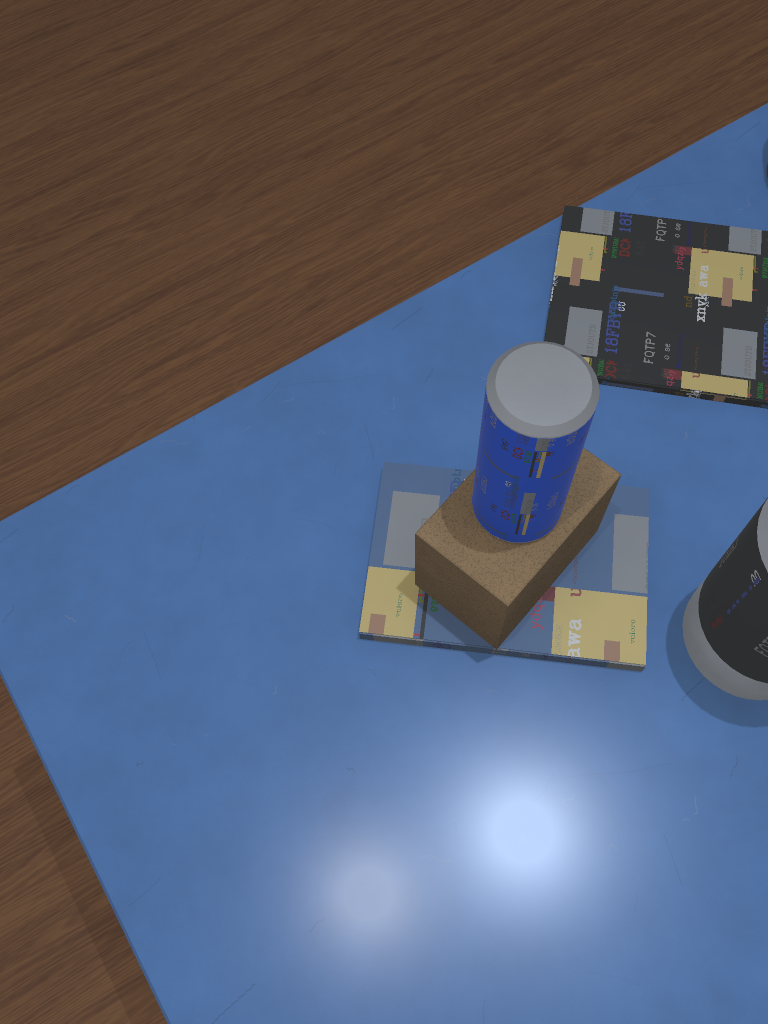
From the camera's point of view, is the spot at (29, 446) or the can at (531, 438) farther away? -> The spot at (29, 446)
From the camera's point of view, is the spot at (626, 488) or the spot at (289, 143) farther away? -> The spot at (289, 143)
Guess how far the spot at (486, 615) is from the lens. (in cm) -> ~59.1 cm
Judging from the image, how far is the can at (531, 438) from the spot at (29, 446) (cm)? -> ~142.6 cm
